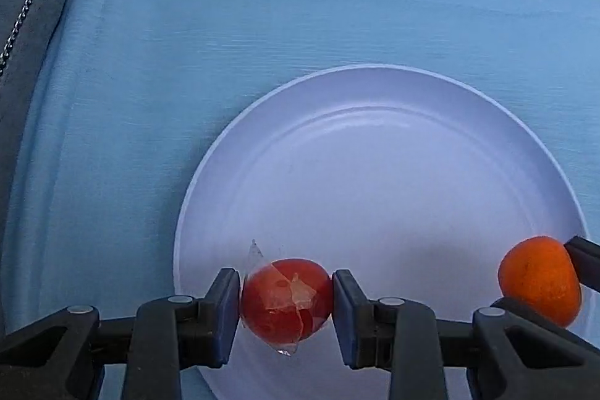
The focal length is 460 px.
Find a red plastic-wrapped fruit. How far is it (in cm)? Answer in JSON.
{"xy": [285, 303], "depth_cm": 13.7}
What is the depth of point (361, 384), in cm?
18.4
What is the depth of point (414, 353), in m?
0.08
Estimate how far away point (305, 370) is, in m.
0.18
